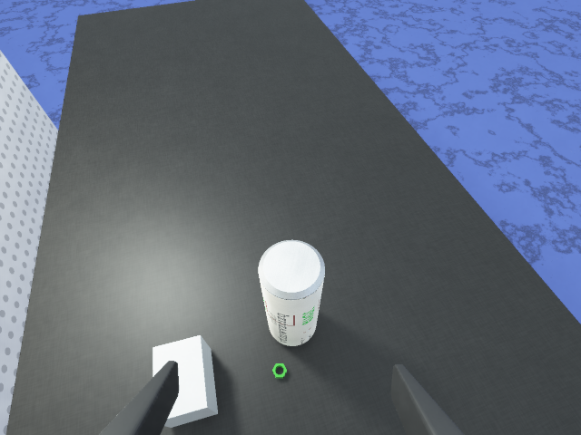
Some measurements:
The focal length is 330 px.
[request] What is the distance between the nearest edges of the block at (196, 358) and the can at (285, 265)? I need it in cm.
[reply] around 6.5cm
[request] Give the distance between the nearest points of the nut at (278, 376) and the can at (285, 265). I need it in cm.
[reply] around 1.8cm
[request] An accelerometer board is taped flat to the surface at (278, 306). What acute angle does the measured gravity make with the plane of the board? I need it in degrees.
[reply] around 0 degrees
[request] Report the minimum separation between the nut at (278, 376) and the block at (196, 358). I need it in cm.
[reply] around 5.9cm
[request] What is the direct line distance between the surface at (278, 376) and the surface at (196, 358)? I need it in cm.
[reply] around 8.4cm
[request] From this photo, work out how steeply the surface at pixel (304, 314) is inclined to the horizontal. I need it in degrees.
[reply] around 90 degrees
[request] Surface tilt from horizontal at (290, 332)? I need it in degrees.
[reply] around 90 degrees
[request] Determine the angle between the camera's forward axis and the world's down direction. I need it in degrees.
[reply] around 37 degrees
